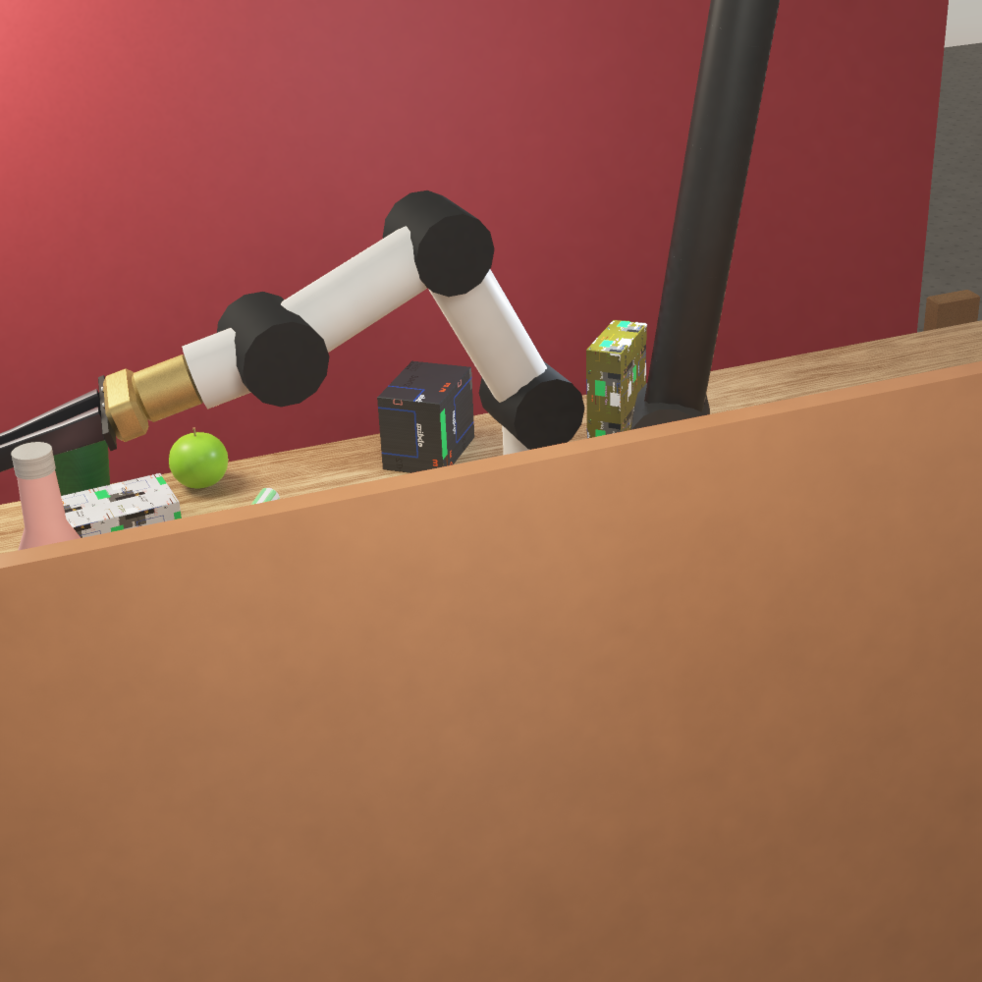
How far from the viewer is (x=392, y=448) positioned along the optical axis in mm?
1793

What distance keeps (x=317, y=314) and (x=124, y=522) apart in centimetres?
38.2

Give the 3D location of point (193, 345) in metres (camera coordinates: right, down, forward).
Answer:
(-0.253, -0.124, 1.339)

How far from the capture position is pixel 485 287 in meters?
1.444

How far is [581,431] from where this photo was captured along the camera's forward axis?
1881mm

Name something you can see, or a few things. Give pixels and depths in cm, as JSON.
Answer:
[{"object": "box", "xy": [426, 416], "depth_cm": 175.9}]

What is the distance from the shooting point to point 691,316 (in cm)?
138.4

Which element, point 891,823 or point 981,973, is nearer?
point 891,823

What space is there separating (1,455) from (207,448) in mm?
442

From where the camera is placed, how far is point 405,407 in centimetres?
176.2

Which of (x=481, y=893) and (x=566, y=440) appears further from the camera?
(x=566, y=440)

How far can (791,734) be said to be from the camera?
4.478 feet

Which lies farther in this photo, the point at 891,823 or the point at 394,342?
the point at 394,342

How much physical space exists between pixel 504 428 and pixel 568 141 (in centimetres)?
79.2

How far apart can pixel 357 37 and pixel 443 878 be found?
118.6 centimetres

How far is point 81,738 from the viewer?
44.19 inches

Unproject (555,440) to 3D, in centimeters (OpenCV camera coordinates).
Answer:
(6.3, -4.9, 153.0)

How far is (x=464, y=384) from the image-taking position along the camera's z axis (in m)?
1.819
